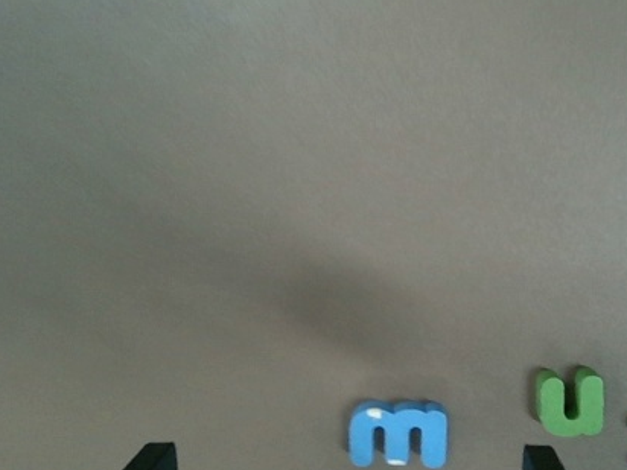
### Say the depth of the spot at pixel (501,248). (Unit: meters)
0.208 meters

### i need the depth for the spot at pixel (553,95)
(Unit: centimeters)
19.8 centimeters

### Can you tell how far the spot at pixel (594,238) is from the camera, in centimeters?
20.2 centimeters

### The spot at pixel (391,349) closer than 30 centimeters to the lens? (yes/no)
yes

